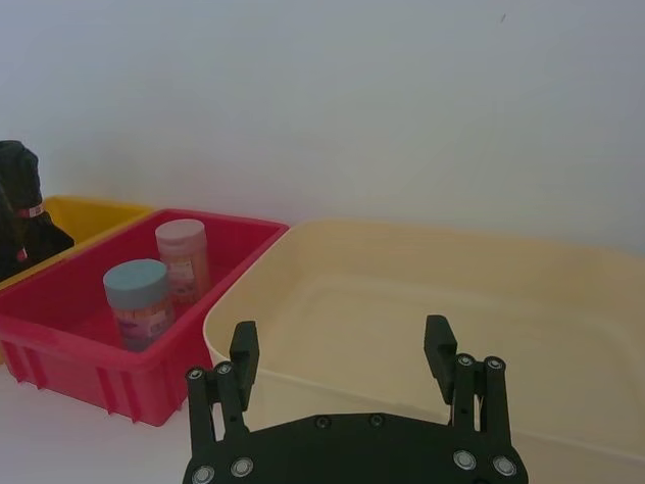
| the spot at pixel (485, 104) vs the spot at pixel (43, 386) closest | The spot at pixel (43, 386). |
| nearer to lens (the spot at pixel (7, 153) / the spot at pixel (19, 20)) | The spot at pixel (7, 153). |
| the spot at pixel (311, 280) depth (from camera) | 47 cm. |
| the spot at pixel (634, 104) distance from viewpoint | 35 cm. |
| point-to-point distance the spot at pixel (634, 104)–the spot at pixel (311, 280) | 35 cm. |
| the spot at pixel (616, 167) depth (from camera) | 38 cm. |
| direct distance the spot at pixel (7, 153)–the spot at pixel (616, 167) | 61 cm. |
